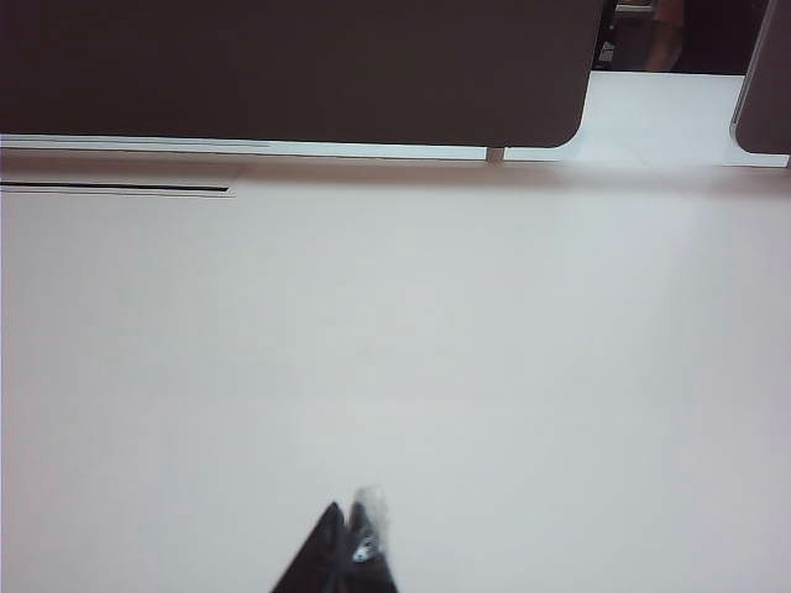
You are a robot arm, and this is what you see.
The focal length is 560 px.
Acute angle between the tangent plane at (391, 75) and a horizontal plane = 87 deg
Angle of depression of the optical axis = 31 deg
